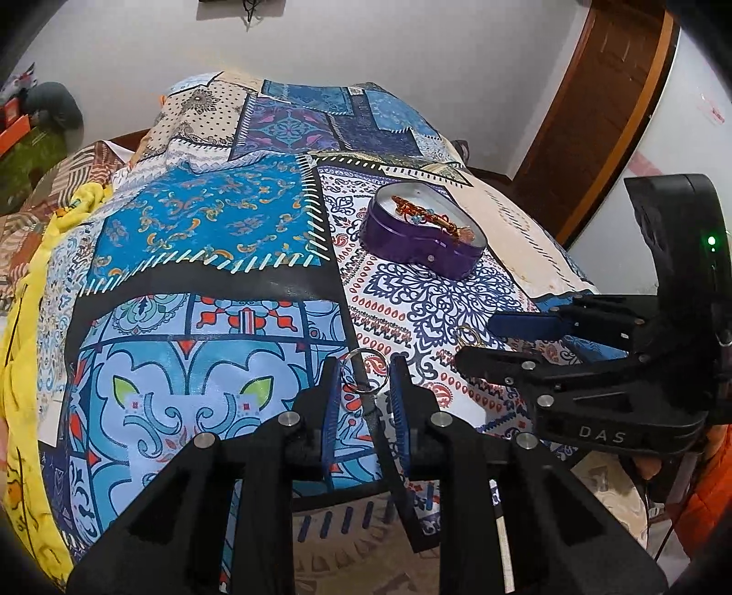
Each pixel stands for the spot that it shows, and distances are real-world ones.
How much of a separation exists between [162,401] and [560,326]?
0.223m

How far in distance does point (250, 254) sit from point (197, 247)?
4.0 cm

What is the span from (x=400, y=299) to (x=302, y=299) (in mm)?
63

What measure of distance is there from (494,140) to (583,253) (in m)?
1.180

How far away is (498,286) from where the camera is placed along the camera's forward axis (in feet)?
0.730

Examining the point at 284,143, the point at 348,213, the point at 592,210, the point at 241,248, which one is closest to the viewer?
the point at 241,248

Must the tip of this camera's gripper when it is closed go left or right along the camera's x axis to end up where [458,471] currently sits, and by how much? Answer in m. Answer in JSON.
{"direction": "right", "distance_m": 0.023}

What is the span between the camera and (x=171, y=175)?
0.268 meters

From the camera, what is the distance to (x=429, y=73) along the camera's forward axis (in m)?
1.193

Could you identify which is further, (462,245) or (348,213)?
(348,213)

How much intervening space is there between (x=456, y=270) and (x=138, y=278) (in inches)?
9.17

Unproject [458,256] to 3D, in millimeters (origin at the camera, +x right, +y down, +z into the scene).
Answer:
(67, -29, 201)

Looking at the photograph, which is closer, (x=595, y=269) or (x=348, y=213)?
(x=348, y=213)

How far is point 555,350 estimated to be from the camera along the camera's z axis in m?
0.180

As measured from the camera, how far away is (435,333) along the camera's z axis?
0.563 feet

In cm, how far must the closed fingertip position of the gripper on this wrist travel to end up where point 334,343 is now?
3.7

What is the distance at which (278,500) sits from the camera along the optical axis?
0.156 feet

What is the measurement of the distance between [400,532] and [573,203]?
6.662 ft

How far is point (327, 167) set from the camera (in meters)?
0.273

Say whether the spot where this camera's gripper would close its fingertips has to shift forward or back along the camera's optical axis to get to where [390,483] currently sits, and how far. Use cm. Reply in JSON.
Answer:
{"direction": "back", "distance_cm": 2.0}

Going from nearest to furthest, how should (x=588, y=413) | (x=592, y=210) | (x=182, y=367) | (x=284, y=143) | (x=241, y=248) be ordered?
(x=588, y=413) → (x=182, y=367) → (x=241, y=248) → (x=284, y=143) → (x=592, y=210)

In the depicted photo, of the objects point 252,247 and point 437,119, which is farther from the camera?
point 437,119

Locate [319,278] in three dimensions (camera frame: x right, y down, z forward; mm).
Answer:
(-32, -11, 187)

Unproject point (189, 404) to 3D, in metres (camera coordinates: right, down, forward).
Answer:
(-0.085, 0.052, 0.107)

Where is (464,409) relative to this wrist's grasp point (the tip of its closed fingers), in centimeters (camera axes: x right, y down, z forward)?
(5.4, 2.9, 1.1)

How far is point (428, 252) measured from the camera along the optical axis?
0.204 meters

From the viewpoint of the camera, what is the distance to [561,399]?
0.284ft
